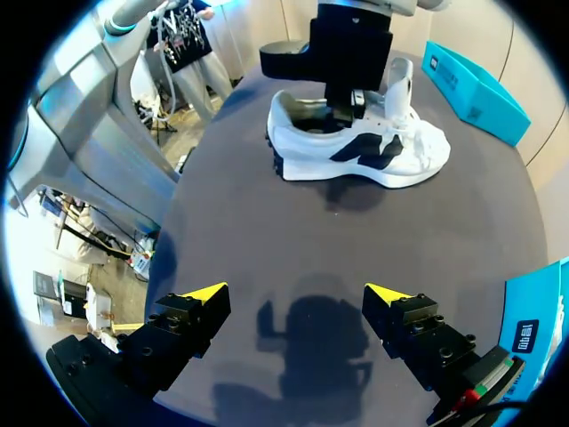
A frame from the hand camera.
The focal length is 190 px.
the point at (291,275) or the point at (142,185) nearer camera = point at (291,275)
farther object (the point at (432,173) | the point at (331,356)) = point at (432,173)
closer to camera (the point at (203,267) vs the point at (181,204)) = point at (203,267)
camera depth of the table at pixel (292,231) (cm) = 24.9
